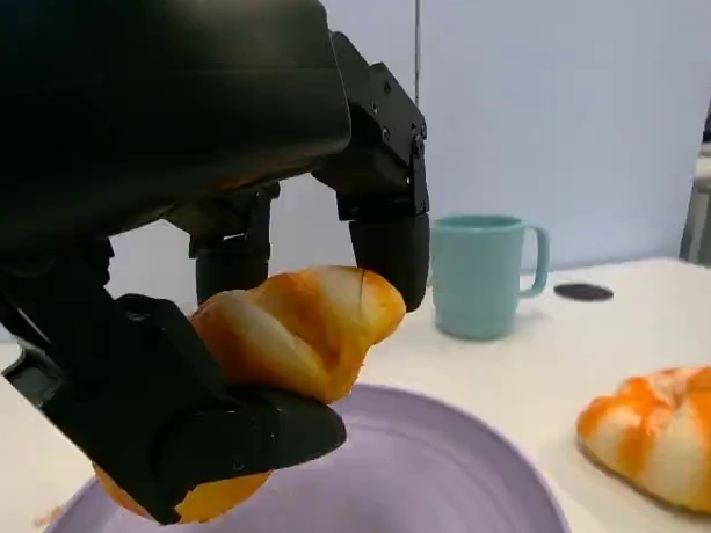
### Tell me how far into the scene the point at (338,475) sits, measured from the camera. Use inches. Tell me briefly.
From the lens, the point at (338,475) is about 8.8 in away.

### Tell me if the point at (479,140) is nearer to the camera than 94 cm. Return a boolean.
True

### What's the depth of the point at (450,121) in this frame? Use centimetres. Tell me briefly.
In this image, the depth of the point at (450,121) is roughly 46.4 cm.

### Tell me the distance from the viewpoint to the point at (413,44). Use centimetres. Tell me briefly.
From the viewpoint of this photo, the point at (413,44) is 43.2 cm away.

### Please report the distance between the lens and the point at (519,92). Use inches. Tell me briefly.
The point at (519,92) sits 18.4 in from the camera.

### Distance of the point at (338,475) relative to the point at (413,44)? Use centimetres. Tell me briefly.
The distance separating the point at (413,44) and the point at (338,475) is roughly 38.4 cm.

